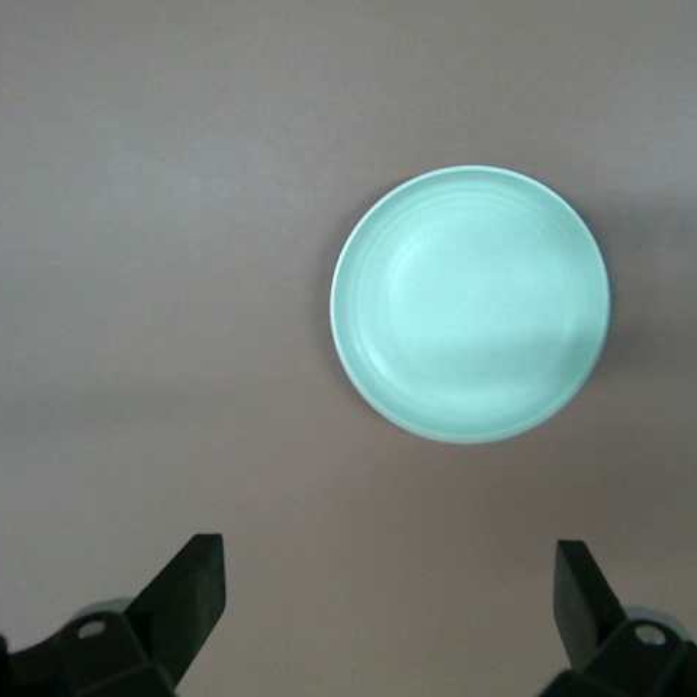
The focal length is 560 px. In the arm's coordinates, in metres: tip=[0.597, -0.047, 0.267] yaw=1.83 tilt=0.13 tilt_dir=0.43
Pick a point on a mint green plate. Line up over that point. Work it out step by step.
Mint green plate: pixel (471, 283)
Where the gripper would land: (403, 360)
Gap right in the picture ≈ 0.052 m
Gap up in the picture ≈ 0.057 m
Picture right, in the arm's axes = (cos(yaw), sin(yaw)) = (cos(1.83), sin(1.83)) = (-0.256, 0.967)
Picture up, in the arm's axes = (-sin(yaw), cos(yaw)) = (-0.967, -0.256)
Move = gap right × picture right + gap up × picture up = 0.052 × (-0.256, 0.967) + 0.057 × (-0.967, -0.256) = (-0.068, 0.036) m
Goal = tip + move = (0.597, -0.047) + (-0.068, 0.036) = (0.529, -0.011) m
Distance to move = √((-0.068)² + 0.036²) = 0.077 m
Already lined up (within 0.02 m)? 0.077 ≥ 0.02, so no
